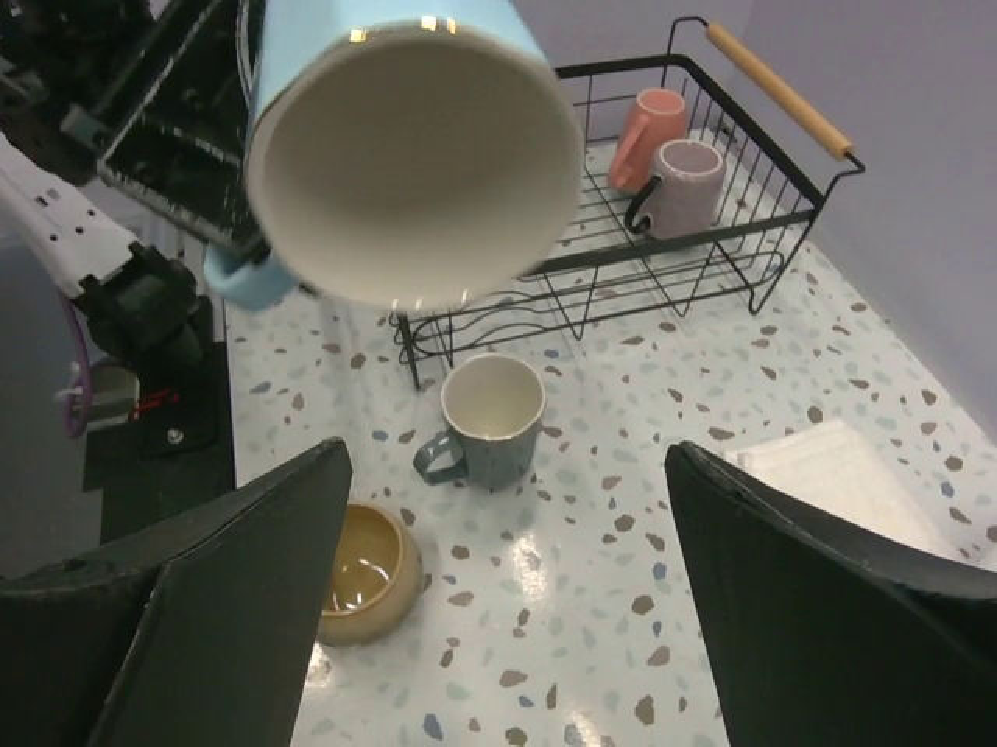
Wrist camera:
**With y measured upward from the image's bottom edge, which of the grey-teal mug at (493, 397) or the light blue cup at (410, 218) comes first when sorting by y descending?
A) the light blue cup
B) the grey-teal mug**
A

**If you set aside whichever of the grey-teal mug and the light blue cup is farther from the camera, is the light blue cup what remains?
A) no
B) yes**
B

